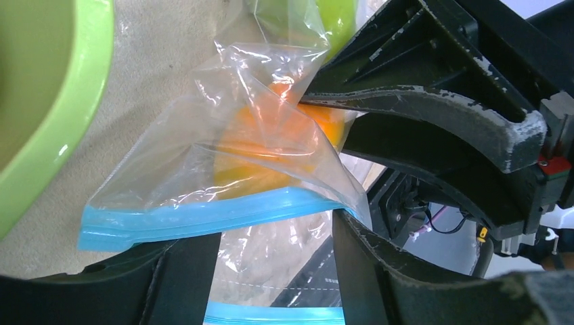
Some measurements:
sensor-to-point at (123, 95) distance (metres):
0.149
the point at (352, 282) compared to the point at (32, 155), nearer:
point at (32, 155)
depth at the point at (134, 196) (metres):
0.156
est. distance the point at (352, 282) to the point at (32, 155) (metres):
0.098
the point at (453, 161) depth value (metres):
0.156
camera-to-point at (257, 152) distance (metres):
0.164
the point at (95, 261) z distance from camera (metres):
0.151
